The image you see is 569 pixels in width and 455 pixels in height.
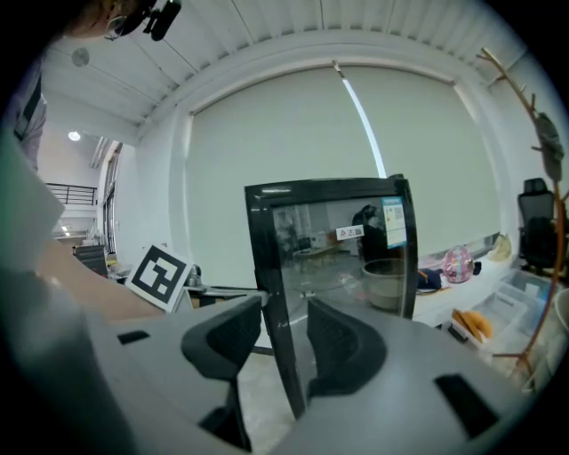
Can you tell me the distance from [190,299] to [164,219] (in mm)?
1370

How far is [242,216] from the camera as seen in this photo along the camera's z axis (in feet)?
3.523

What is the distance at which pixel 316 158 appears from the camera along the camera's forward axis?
0.924 m

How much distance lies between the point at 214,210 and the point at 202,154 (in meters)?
0.648

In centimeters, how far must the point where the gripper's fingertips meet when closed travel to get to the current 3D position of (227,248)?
114.0

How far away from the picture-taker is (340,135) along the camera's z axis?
0.872 meters

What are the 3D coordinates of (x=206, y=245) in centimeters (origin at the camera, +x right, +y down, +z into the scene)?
(-75.1, 15.5, 117.2)

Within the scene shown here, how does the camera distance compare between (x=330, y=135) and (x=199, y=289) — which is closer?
(x=199, y=289)

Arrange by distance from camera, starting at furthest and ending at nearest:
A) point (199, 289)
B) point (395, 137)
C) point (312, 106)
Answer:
point (312, 106), point (395, 137), point (199, 289)

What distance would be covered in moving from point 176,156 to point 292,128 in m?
1.209

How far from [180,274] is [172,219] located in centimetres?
132.5

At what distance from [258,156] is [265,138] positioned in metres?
0.180

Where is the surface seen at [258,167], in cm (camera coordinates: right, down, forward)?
(-22.2, -50.6, 102.6)

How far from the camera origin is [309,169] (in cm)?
94.0

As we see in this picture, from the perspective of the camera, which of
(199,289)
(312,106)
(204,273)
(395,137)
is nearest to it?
(199,289)

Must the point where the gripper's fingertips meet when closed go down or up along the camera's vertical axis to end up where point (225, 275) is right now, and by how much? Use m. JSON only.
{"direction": "down", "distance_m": 0.377}

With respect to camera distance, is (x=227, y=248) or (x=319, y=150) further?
(x=227, y=248)

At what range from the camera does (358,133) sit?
2.745 ft

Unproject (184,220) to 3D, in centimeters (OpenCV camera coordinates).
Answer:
(-102.6, -8.9, 117.9)

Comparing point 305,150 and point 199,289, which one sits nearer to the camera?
point 199,289

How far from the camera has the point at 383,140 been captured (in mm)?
791

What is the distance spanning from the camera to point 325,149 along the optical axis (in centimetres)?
90.5

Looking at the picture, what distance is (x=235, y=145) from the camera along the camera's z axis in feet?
3.504

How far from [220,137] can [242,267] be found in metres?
1.267

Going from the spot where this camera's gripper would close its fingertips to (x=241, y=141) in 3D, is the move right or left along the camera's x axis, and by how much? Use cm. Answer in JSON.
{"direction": "left", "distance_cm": 39.0}

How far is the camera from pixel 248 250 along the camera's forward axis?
1.080 metres

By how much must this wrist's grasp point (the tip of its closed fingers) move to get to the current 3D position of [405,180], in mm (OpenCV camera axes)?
(303, -173, 148)
